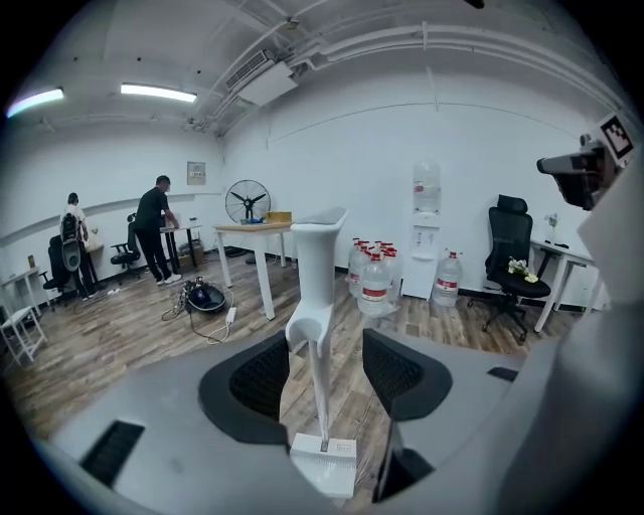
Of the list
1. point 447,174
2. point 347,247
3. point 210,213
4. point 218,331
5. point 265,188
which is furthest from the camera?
point 210,213

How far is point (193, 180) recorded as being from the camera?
2.544 meters

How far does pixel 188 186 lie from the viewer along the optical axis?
248.6cm

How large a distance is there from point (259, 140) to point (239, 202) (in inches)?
50.64

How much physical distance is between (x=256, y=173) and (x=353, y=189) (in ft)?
6.453

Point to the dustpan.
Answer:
[324,465]

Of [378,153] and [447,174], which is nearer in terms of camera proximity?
[447,174]

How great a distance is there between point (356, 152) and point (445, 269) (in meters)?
1.596

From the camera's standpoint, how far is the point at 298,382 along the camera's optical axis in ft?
2.130

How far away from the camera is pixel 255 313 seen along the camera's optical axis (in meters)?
1.201

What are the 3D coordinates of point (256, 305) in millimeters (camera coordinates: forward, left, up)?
(1324, 637, -449)

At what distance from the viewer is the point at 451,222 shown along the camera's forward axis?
1273 millimetres

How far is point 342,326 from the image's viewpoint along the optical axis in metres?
1.084

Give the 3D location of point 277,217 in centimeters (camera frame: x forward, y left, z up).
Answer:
(129.0, 41.4, 35.5)

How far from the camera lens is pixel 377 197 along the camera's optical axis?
1598 millimetres

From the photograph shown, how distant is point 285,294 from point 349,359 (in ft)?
3.151

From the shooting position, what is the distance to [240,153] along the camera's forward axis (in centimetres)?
261.6

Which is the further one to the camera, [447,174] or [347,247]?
[347,247]
